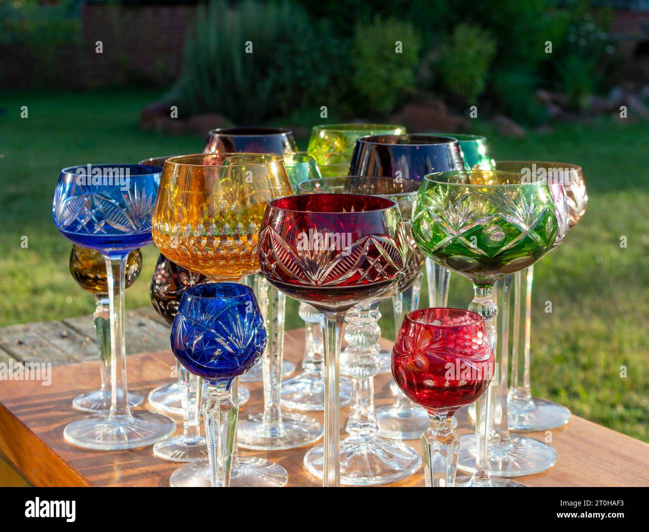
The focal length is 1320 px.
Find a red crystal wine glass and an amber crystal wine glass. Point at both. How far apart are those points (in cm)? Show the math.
Red crystal wine glass: pixel (333, 271), depth: about 72.3 cm
Amber crystal wine glass: pixel (220, 252), depth: about 79.0 cm
Offset in the image plane: about 6.8 cm
Depth offset = 79.0 - 72.3 = 6.7 cm
Distance = sqrt(offset in the image plane^2 + depth offset^2) = sqrt(6.8^2 + 6.7^2) = 9.5 cm
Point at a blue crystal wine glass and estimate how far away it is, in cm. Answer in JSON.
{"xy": [114, 235], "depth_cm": 88.0}
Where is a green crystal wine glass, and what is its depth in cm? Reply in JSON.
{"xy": [484, 250], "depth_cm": 77.4}
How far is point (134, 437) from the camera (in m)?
0.90
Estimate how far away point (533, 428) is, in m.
0.94
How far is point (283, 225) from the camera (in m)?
0.72
